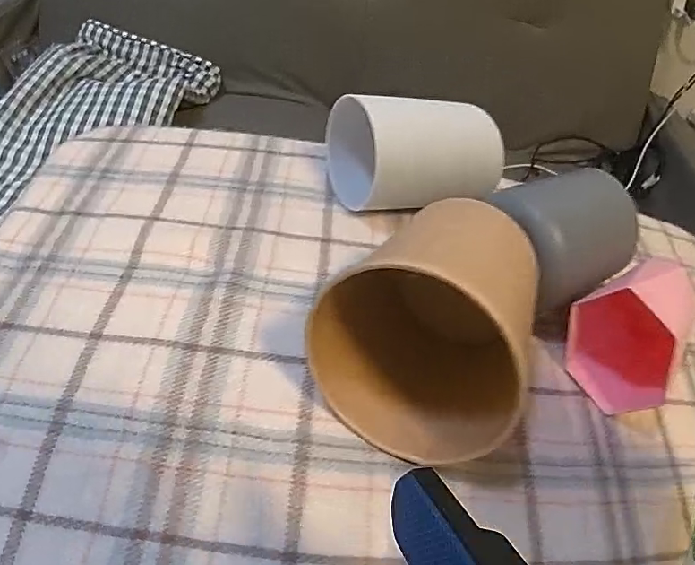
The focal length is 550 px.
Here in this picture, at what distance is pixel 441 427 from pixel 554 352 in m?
0.104

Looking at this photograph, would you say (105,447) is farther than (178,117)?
No

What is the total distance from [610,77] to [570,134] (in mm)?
144

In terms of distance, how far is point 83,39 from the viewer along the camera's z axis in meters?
0.832

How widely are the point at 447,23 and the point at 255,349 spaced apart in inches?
32.51

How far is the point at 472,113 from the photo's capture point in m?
0.351

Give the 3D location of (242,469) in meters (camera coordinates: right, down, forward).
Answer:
(-0.039, 0.073, 0.205)

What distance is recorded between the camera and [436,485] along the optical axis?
10.6 centimetres

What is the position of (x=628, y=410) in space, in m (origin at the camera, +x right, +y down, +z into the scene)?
(0.157, 0.063, 0.267)

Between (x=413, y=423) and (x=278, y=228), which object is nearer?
(x=413, y=423)

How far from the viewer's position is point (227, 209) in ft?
1.075

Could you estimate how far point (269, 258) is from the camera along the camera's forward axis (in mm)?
302

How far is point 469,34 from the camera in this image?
895mm

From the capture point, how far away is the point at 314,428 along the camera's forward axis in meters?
0.228

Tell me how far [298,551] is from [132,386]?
10.0 cm

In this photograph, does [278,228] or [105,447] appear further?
[278,228]

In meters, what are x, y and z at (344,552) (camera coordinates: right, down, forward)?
(0.004, 0.099, 0.190)

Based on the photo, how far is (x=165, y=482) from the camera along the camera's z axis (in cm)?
19.3

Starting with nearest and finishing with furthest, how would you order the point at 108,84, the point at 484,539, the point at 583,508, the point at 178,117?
the point at 484,539 < the point at 583,508 < the point at 108,84 < the point at 178,117

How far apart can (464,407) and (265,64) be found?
2.728ft

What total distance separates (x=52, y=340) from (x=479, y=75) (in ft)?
2.941

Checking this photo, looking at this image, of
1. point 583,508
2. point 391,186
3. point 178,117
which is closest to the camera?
point 583,508

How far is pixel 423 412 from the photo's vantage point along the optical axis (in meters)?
0.242
